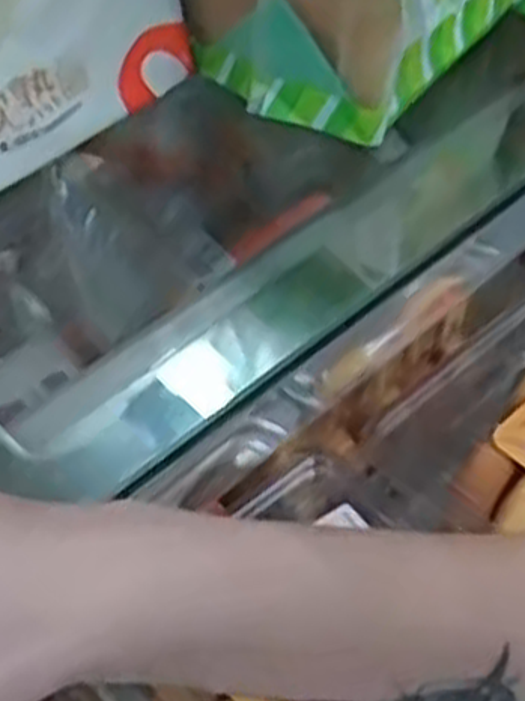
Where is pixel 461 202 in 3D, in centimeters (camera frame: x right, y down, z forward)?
(8.6, -6.4, 47.8)

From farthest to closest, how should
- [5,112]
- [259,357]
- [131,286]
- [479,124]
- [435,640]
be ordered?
1. [131,286]
2. [259,357]
3. [479,124]
4. [5,112]
5. [435,640]

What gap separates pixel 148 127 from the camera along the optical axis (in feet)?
2.55

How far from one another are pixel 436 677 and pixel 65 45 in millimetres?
245

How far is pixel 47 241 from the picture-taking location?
74.0cm

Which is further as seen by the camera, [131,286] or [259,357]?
[131,286]

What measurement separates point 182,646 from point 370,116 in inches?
8.40

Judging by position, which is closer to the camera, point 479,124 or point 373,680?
point 373,680

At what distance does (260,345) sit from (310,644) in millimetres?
265

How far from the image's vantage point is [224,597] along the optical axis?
23.1cm

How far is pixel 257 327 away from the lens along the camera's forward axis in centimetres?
49.1

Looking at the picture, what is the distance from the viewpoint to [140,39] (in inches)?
15.84

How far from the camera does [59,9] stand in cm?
37.2

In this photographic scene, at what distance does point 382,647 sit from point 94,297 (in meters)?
0.51

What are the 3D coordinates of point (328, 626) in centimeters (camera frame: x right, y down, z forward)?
(1.4, 5.7, 23.8)

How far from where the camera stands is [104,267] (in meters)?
0.72

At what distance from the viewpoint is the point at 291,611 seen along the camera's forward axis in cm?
23.6

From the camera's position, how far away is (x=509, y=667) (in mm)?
254

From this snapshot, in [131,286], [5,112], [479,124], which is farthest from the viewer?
[131,286]

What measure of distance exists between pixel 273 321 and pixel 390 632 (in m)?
0.25

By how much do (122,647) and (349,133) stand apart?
21.8cm

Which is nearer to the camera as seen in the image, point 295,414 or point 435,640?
point 435,640

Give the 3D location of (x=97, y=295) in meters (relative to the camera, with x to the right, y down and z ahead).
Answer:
(-0.108, -0.036, 0.730)
